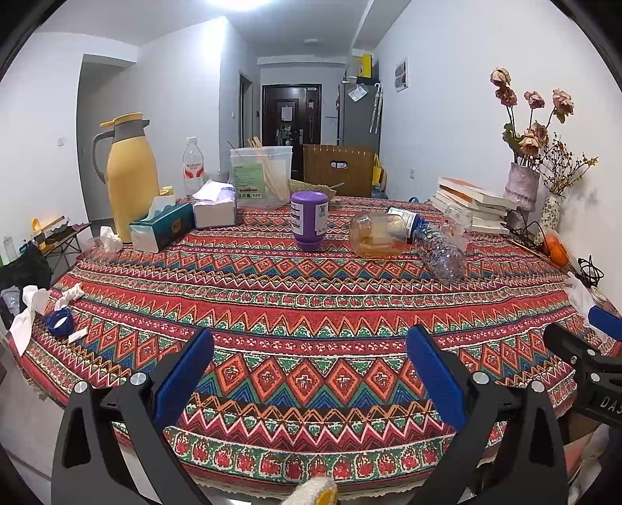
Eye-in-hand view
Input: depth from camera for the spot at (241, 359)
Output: Roughly 21.8 centimeters from the viewpoint.
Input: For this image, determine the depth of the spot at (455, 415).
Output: Around 5.8 centimeters.
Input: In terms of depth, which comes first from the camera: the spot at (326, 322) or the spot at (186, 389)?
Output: It looks like the spot at (186, 389) is nearer.
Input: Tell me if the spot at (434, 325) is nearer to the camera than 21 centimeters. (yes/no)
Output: No.
